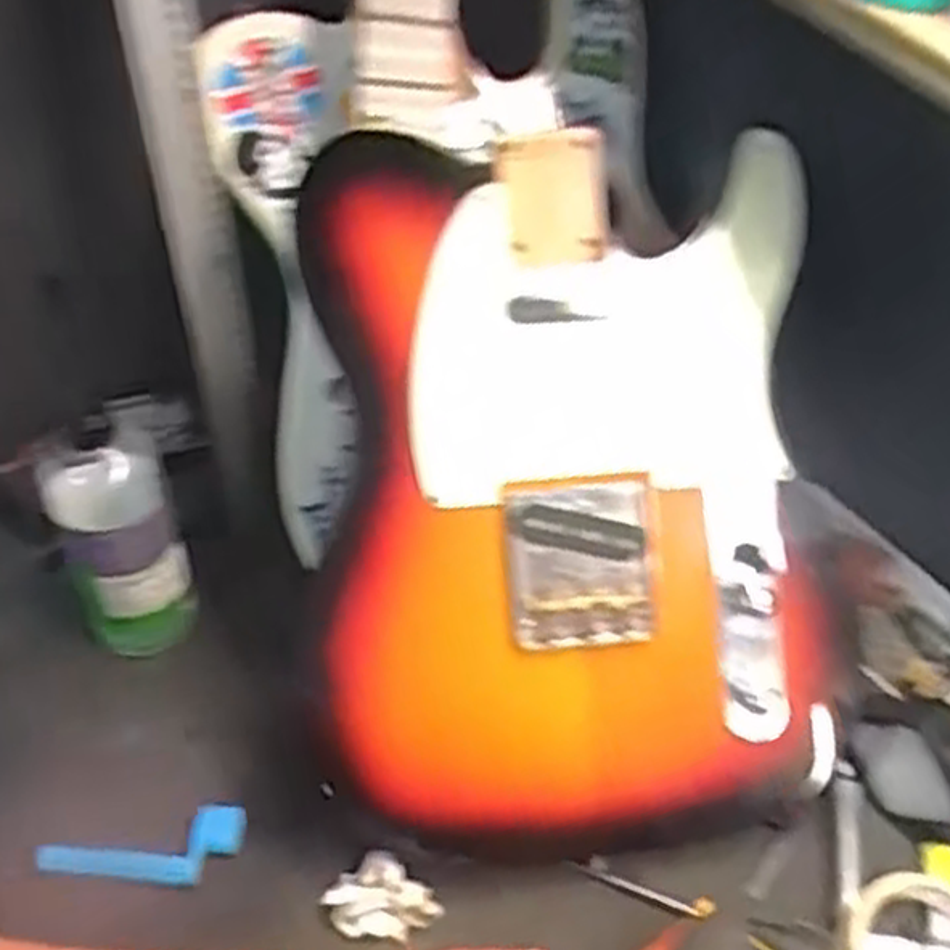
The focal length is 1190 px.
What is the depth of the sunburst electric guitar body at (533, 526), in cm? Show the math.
Endpoints: (432, 144), (437, 835)
True size: about 37.8 cm
Size in pixels = sqrt((437 - 432)^2 + (835 - 144)^2) = 691 px
Distance from the camera = focal length * true size / size in pixels = 1190 * 37.8 / 691 = 65.1 cm
